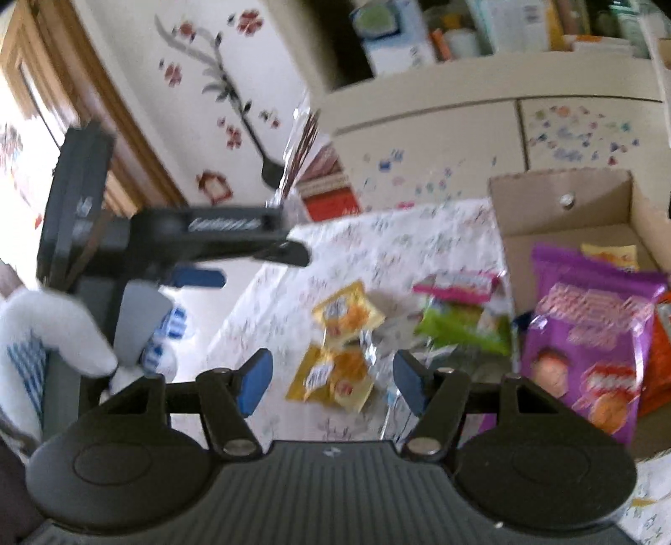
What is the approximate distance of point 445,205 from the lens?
419 millimetres

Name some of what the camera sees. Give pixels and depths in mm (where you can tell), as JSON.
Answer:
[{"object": "open cardboard box", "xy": [562, 206], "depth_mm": 271}, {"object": "clear wrapper", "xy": [378, 361]}, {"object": "purple bag", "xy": [587, 356], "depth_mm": 116}]

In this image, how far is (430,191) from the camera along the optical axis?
0.427 metres

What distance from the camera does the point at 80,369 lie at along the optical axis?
4.42 inches

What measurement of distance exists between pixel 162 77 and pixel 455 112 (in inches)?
44.79

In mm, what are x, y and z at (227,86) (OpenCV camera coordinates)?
(-355, -670, 876)

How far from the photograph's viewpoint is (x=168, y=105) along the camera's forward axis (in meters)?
0.974

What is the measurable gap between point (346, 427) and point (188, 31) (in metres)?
1.209

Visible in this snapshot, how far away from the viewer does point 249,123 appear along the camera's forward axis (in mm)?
965

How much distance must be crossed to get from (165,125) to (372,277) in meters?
1.188

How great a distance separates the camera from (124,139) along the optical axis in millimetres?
982

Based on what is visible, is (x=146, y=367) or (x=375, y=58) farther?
(x=375, y=58)

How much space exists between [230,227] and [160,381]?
0.300 feet

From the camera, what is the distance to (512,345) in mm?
210

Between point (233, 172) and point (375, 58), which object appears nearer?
point (375, 58)

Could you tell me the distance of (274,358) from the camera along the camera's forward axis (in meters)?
0.348

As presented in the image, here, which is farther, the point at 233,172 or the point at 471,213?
the point at 233,172

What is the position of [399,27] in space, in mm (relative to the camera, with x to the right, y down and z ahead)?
(84, -317, 286)
